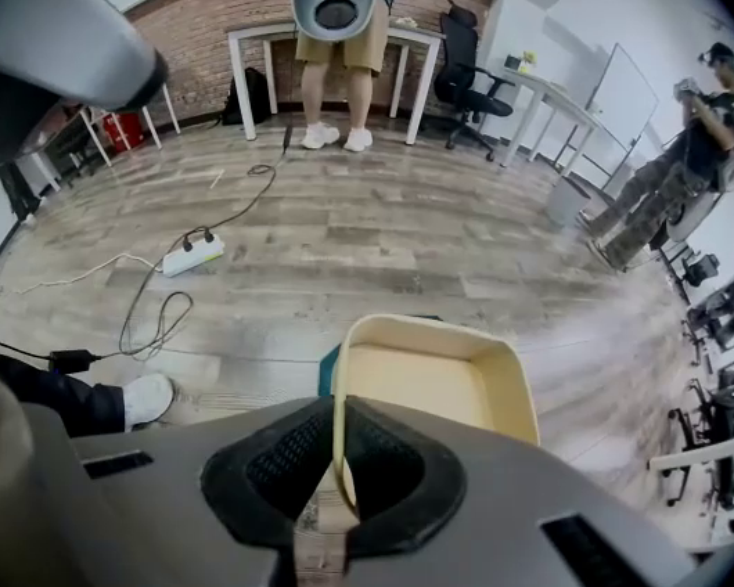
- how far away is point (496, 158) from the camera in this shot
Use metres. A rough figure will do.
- 1.61m.
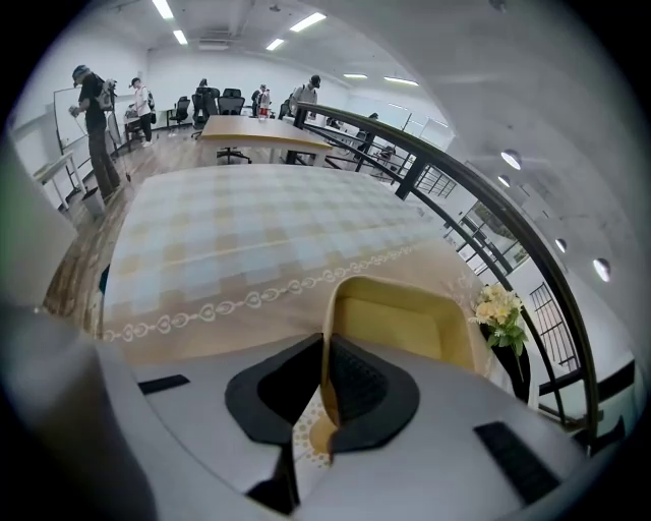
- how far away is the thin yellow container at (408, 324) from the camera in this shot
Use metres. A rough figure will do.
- 0.15m.
